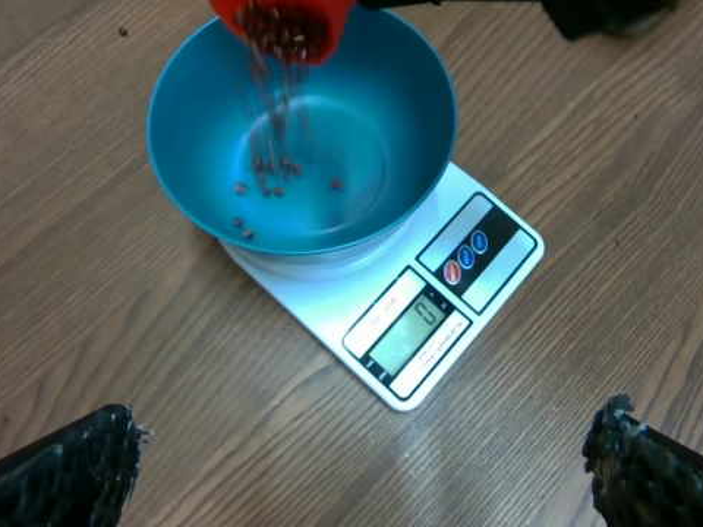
[request] In the left-right direction, how far is the white scale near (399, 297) from the fingers? Report lengths in cm. Leave out the unit. Use signs: + is right.
[reply] 1.9
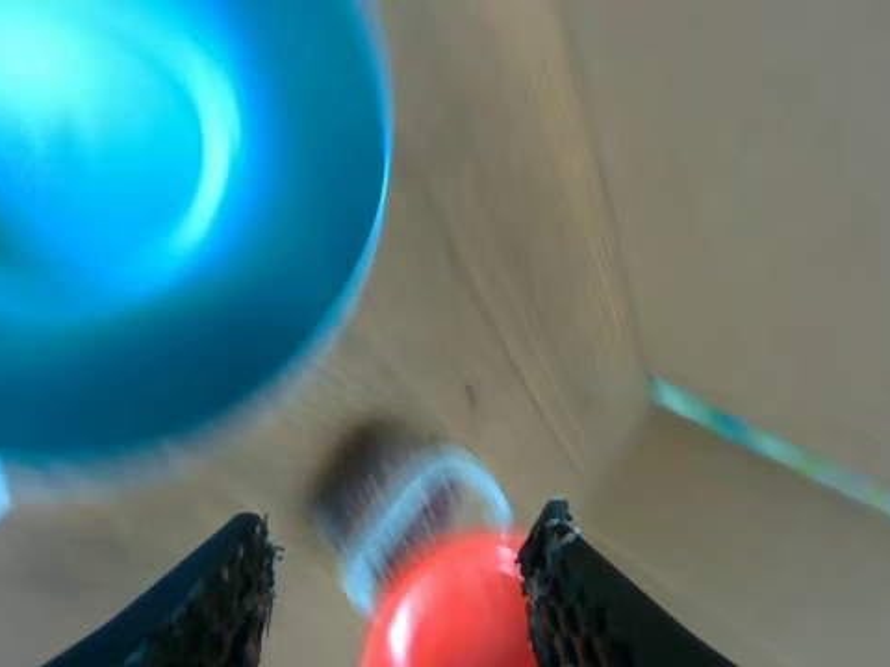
[request] In the left-right direction, how far is the blue bowl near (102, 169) from the fingers? Report lengths in cm. Leave out the unit. Positive means right.
[reply] -10.4
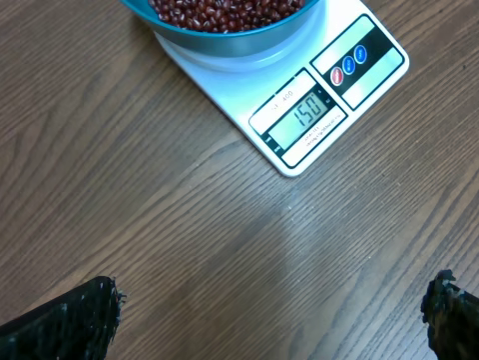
[request] In the left-right direction, how far is the scale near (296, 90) from the fingers? Report lengths in cm. Leave out the unit. Count right as positive.
[reply] 1.4
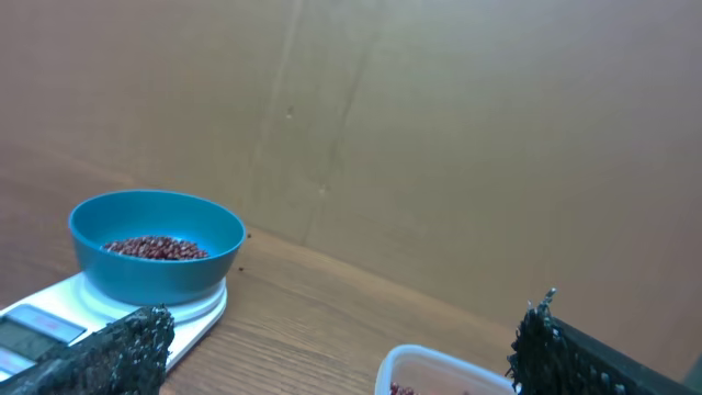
[request] In the left-right direction, how far is the bowl near (117, 215) from the fingers? Report lengths in cm. Leave out the unit. Positive means right.
[reply] -26.7
